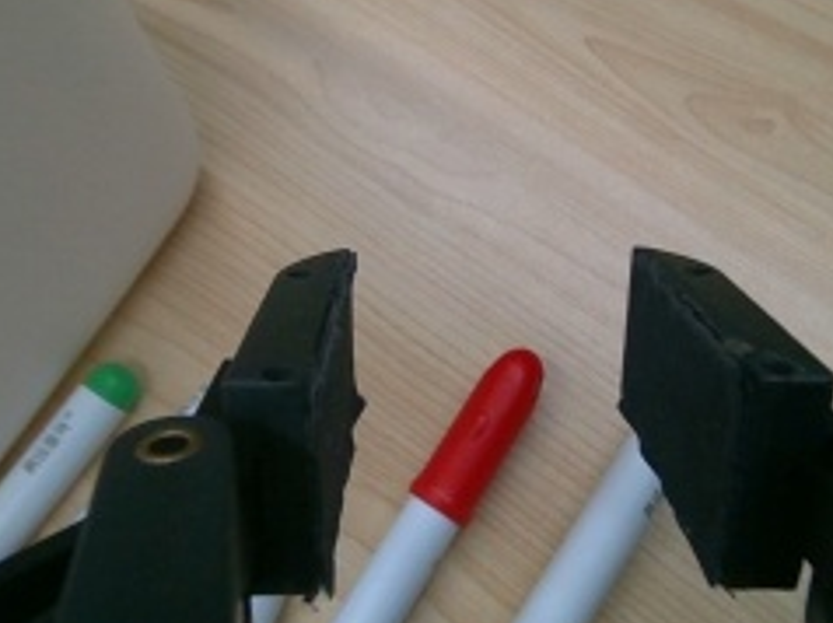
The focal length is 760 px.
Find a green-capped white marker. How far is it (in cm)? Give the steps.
Position in the image: (43, 467)
Endpoints: (14, 463), (58, 498)
Size in pixels = sqrt((58 - 14)**2 + (498 - 463)**2) = 56 px
Actual size ~ 1.4 cm
Distance = focal length * actual size / size in pixels = 760 * 1.4 / 56 = 19.0 cm
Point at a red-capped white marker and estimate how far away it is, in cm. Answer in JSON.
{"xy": [456, 495], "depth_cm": 18.3}
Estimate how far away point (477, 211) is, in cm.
23.1
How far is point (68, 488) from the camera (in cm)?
20.7
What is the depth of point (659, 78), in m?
0.245
